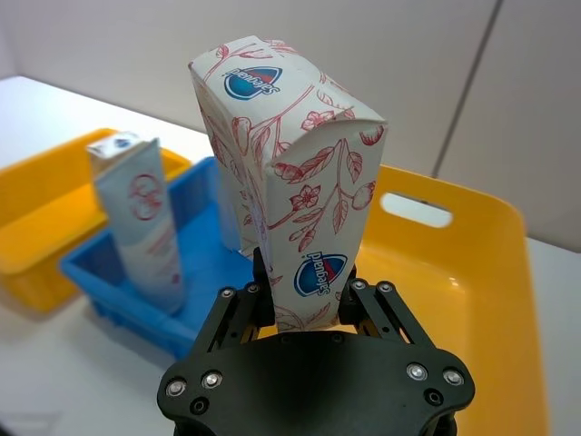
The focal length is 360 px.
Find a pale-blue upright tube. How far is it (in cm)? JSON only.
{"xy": [146, 228], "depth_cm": 29.2}
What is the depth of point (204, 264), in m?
0.401
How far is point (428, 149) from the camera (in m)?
0.462
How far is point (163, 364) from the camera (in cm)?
31.8
